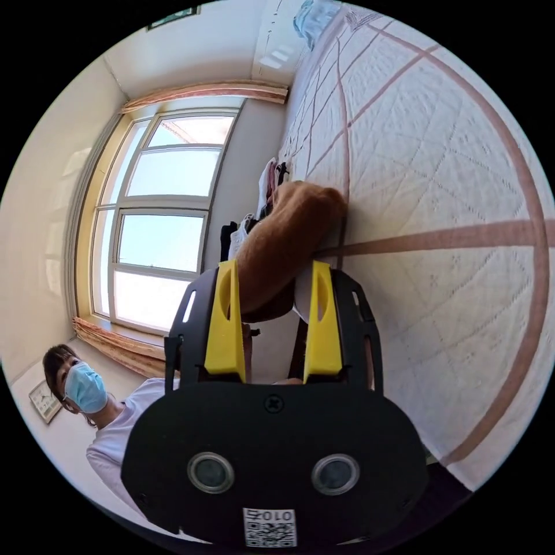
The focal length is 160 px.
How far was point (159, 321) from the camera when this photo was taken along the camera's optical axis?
145.3cm

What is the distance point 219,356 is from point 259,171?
151.4 centimetres

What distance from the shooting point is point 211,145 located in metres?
1.240

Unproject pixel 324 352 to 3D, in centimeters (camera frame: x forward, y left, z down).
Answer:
(6.5, -2.0, 3.1)

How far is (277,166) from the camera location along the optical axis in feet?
1.861

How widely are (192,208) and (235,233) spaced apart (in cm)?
94.8

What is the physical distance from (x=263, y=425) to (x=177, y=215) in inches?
69.97

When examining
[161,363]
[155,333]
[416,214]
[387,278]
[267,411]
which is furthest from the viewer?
[155,333]

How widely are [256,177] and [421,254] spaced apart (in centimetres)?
146.8

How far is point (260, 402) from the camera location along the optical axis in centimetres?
4.5

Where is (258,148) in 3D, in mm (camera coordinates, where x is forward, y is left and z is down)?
(1169, 178, -1206)

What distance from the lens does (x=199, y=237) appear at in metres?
1.420

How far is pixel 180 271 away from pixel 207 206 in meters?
0.674

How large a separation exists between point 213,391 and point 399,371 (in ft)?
0.331

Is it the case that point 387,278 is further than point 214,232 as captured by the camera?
No

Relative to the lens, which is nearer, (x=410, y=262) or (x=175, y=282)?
(x=410, y=262)

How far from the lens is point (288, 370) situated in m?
1.621

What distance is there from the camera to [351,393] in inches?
1.80

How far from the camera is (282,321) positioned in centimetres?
150.9

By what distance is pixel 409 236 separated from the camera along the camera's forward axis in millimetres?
72

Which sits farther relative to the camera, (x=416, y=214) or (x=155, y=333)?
(x=155, y=333)

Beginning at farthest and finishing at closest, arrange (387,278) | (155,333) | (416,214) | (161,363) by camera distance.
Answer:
(155,333)
(161,363)
(387,278)
(416,214)

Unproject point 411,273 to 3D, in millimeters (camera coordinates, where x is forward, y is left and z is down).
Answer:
(71, -74, -5)
